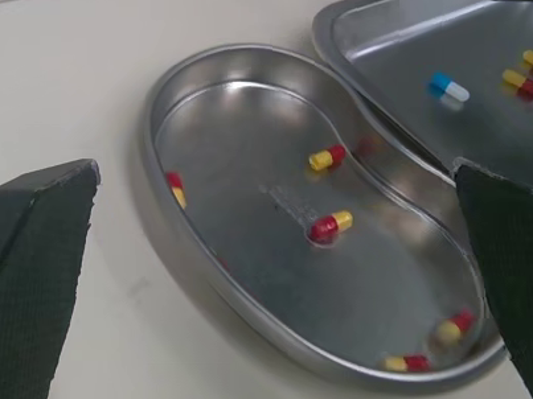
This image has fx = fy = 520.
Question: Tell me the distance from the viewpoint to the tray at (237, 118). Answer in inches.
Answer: 10.3 inches

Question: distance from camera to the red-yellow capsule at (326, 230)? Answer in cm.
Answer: 21.7 centimetres

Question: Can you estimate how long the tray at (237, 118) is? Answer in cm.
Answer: 16.9 centimetres

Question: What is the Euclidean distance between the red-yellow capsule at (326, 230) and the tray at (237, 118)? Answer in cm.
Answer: 7.5 centimetres

